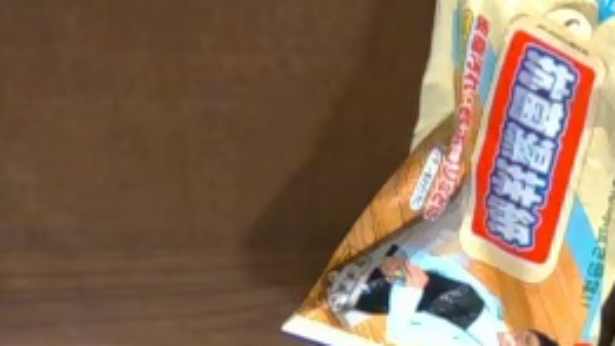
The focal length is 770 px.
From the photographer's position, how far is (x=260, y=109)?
32.9 cm

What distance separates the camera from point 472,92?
0.928ft

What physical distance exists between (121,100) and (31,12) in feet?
0.163

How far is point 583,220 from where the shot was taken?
28.9cm

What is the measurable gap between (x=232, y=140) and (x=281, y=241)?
48mm

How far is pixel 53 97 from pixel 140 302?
0.303 ft

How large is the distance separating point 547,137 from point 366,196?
81 mm

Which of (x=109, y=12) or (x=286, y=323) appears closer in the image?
(x=286, y=323)

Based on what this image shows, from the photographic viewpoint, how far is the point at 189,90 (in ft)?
1.085

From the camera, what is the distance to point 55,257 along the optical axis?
1.104ft

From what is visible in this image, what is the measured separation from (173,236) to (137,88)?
63 mm

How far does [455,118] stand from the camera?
0.283 metres

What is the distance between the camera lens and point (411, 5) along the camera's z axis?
0.324 meters

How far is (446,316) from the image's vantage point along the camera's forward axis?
28.1cm

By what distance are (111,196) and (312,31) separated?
0.357 feet

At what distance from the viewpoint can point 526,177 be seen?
291 mm

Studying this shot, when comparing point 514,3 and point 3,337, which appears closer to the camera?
point 514,3

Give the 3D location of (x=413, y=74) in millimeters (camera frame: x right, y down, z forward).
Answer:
(46, -42, 325)

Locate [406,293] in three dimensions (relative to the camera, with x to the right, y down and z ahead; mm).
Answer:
(37, 45, 282)

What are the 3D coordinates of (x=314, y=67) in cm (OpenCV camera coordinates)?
(0.4, -4.4, 32.8)
